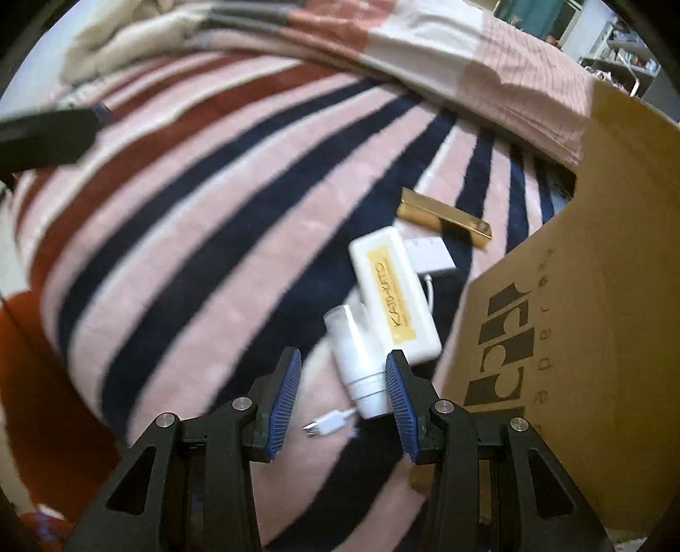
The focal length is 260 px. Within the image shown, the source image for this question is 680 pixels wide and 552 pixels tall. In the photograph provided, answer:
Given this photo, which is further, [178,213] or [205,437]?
[178,213]

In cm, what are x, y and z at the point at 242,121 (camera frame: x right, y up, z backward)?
(-9.9, 17.3, -21.6)

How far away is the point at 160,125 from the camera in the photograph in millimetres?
194

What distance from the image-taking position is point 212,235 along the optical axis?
0.520 ft

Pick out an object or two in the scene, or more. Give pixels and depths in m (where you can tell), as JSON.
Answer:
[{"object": "brown cardboard box", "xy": [574, 276]}, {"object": "gold bar-shaped box", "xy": [444, 217], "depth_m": 0.195}, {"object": "yellow label", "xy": [393, 297], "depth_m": 0.145}, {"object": "white bottle", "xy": [361, 365], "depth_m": 0.128}, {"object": "white cable plug", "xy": [325, 427]}]

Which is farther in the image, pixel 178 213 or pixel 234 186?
pixel 234 186

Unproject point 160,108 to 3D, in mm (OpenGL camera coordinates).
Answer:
(-218, 222, -208)

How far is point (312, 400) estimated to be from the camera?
0.431ft

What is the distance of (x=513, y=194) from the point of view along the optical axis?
0.899ft

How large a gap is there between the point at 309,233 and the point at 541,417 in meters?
0.17

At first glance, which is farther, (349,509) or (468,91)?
(468,91)

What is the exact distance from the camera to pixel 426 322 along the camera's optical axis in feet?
0.45

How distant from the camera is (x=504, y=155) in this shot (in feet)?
1.08

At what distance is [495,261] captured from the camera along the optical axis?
20.8 centimetres

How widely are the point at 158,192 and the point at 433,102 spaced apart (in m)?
0.44

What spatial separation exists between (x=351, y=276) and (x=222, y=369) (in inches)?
3.83

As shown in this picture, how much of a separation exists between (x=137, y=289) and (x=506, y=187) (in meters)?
0.40

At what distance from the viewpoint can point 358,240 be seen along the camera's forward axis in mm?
164
